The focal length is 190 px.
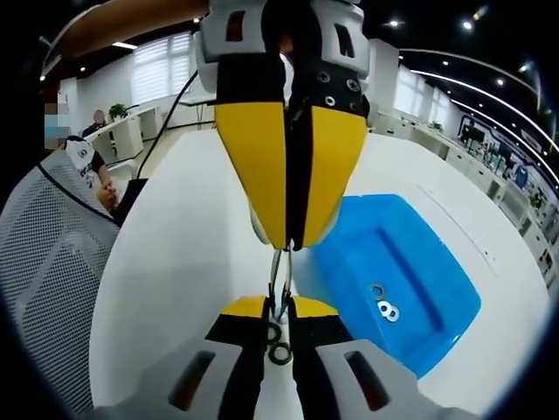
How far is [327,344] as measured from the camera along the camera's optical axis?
0.056m

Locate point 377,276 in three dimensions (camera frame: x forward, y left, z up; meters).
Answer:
(0.162, -0.097, -0.063)

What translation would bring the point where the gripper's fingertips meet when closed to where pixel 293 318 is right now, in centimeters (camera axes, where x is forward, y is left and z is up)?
(-4.7, -0.2, 1.2)

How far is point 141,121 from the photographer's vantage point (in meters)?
2.648

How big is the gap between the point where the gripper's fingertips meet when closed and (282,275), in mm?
38

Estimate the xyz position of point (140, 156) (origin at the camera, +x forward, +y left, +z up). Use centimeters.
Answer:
(235.8, 240.8, 97.2)

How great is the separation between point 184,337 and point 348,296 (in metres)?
0.130

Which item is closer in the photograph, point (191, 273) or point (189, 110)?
point (191, 273)

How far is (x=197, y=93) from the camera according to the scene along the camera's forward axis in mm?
3025

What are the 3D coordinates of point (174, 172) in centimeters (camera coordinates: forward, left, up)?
(30.8, 20.7, 7.8)

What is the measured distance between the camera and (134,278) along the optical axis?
136 mm

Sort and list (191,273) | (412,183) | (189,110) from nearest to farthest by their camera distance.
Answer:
(191,273), (412,183), (189,110)

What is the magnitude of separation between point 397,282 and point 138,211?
0.347 meters

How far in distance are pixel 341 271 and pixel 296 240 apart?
81mm

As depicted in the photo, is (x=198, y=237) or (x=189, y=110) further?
(x=189, y=110)

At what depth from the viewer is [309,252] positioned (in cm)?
18.7

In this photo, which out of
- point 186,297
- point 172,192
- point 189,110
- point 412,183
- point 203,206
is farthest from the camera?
point 189,110

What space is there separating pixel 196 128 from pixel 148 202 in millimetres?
3925

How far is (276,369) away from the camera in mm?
96

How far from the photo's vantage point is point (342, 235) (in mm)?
201

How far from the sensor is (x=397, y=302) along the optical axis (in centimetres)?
13.6

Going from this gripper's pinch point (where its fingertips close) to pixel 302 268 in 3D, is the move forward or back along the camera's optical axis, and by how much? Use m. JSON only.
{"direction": "forward", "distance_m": 0.045}

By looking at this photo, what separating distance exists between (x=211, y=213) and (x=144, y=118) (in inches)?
163.84

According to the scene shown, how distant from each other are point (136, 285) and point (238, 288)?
10.8 centimetres

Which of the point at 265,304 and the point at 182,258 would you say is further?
the point at 182,258

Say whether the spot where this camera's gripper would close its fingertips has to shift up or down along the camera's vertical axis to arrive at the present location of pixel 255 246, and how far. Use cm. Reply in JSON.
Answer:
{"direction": "up", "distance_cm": 2.8}

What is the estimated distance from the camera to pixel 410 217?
17.2cm
